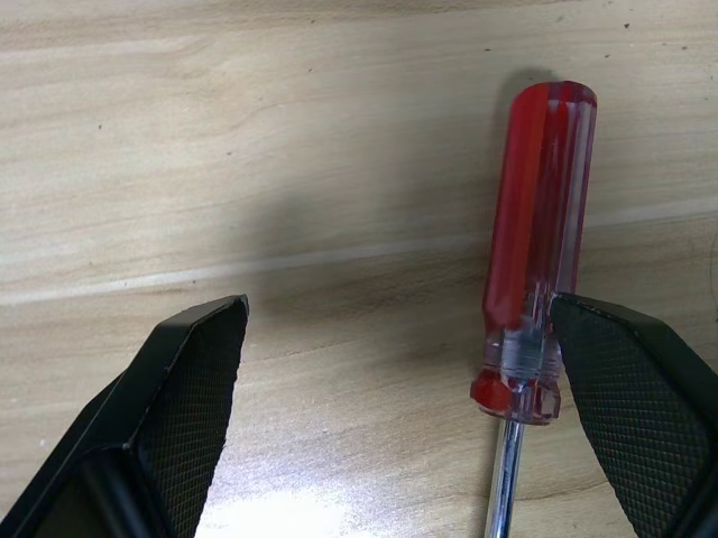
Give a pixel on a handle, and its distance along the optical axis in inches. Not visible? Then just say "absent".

(539, 235), 4.4 inches

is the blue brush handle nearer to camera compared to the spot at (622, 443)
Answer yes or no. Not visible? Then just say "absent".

absent

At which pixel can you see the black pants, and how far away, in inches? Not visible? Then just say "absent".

absent

